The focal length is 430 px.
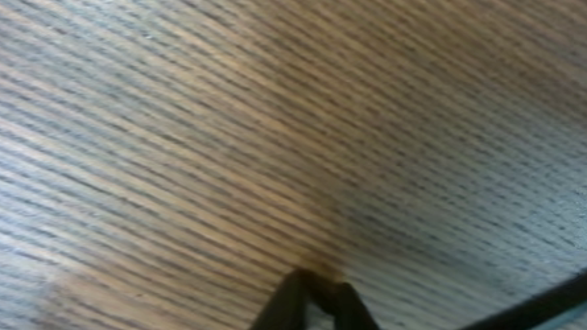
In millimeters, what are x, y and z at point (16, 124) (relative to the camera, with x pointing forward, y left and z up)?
(86, 54, 8)

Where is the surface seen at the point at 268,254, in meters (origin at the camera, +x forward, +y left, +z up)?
(0.098, 0.005, -0.020)

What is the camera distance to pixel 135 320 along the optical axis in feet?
0.33

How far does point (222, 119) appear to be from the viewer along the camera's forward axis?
8.7cm

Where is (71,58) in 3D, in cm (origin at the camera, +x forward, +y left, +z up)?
(8.2, 4.2, 2.0)

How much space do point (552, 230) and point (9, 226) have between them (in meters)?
0.12

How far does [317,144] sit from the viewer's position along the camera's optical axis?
9.0 cm

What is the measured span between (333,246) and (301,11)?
51 mm

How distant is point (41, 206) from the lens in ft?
0.30

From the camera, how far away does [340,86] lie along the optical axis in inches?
3.40

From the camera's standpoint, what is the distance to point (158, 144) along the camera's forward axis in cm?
8.8

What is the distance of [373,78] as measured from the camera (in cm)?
8.6

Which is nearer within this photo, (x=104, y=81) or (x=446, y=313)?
(x=104, y=81)

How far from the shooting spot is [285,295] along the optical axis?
0.283 ft

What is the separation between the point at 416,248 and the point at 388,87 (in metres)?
0.04

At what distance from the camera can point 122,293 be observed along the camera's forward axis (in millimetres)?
99

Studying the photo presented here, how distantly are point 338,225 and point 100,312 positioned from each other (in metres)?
0.06

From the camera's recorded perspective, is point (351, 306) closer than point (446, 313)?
Yes

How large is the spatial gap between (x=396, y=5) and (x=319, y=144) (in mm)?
32

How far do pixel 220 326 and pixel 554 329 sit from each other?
0.281 feet
